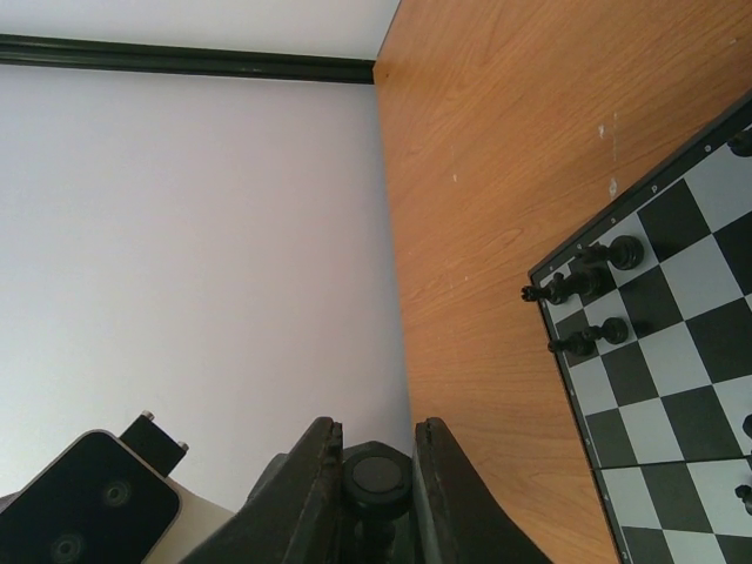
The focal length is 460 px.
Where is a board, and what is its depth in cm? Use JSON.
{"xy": [662, 398], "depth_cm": 23.9}
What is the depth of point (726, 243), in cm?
20.4
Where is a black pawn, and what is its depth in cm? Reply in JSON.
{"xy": [625, 253], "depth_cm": 24.6}
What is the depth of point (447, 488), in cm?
6.2
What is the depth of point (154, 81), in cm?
71.8
